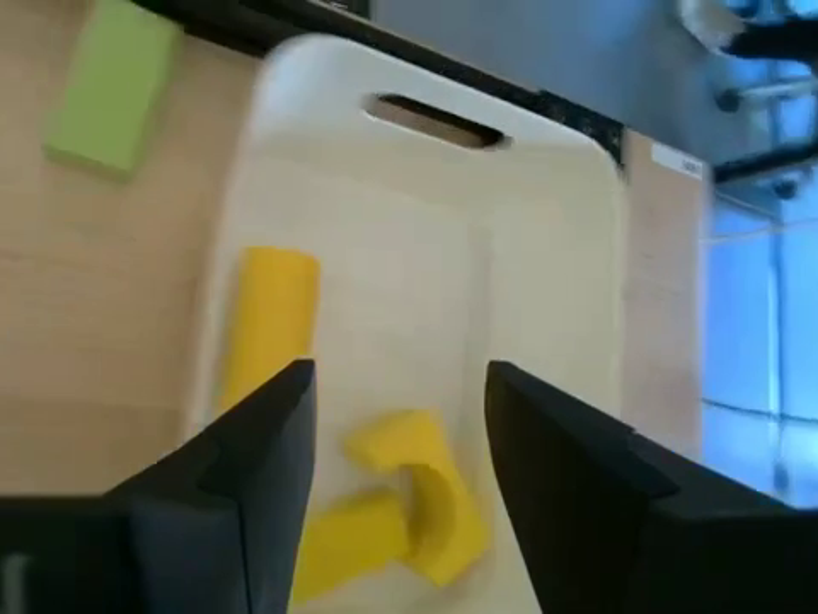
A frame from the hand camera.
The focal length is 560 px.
Along the gripper's own axes, the green block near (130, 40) is offset from the fingertips by 91 millimetres to the left, 77 millimetres up and 131 millimetres forward.
The off-center distance of the white tray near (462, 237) from the gripper centerline is 46 millimetres to the right.
Counting only the direction the gripper points, the white tray is ahead of the jaw tips by 171 millimetres.
